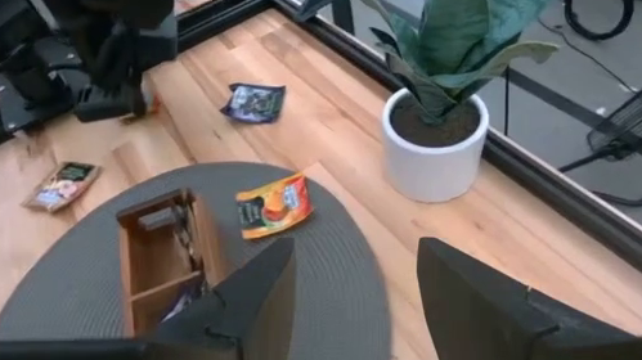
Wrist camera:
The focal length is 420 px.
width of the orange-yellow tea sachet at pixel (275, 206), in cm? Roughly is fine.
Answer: The orange-yellow tea sachet at pixel (275, 206): about 7 cm.
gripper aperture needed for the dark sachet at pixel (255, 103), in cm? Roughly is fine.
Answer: I'd say 7 cm.
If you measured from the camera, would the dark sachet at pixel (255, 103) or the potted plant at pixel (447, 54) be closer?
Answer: The potted plant is the nearer one.
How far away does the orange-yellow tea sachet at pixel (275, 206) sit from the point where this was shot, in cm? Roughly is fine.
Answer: Around 43 cm.
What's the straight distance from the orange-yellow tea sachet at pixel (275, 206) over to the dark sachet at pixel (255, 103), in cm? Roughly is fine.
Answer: About 17 cm.
